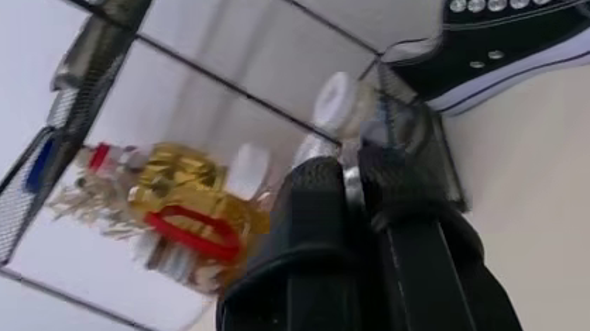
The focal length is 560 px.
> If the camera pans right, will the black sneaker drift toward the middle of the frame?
yes
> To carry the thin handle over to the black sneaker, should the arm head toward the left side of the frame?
no
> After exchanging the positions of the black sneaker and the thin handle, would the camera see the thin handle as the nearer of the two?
yes
